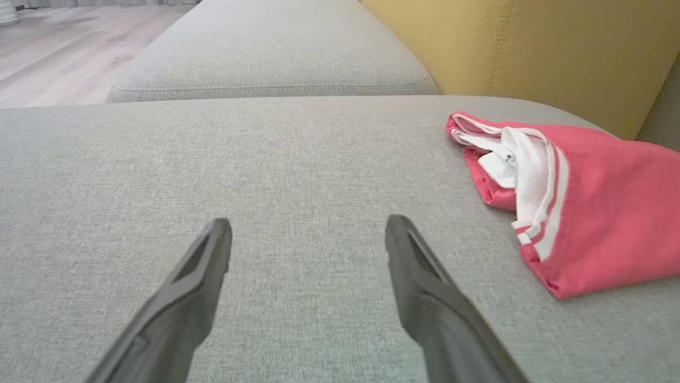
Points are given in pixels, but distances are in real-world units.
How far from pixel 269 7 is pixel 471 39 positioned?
587mm

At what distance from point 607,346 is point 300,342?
14.6 cm

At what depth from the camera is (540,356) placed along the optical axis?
18.2 centimetres

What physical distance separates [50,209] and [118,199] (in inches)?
1.68

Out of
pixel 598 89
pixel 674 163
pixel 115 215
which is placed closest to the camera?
pixel 115 215

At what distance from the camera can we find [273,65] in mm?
616

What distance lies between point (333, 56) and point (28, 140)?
18.40 inches

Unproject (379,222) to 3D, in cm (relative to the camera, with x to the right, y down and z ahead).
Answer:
(2.5, 1.9, 24.3)

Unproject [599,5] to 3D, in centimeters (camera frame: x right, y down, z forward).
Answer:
(34.3, -24.7, 53.1)

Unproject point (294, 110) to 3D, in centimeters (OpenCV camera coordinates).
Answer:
(-4.7, -8.4, 39.2)

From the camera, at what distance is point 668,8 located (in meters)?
0.545

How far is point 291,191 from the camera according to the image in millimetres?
261

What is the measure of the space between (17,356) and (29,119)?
297mm

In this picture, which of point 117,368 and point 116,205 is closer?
point 117,368

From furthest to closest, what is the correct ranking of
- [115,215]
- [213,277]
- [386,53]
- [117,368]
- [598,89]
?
[386,53] > [598,89] > [115,215] > [213,277] > [117,368]

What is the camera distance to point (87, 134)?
317 millimetres

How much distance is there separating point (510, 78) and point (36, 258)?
2.003 feet

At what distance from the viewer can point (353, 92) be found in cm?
61.0

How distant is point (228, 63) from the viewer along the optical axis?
61.4cm

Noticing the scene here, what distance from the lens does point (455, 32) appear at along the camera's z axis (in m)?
0.648

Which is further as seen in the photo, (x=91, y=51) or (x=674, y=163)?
(x=91, y=51)

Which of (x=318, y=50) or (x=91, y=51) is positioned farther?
(x=91, y=51)

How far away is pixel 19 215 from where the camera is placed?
22.1 cm
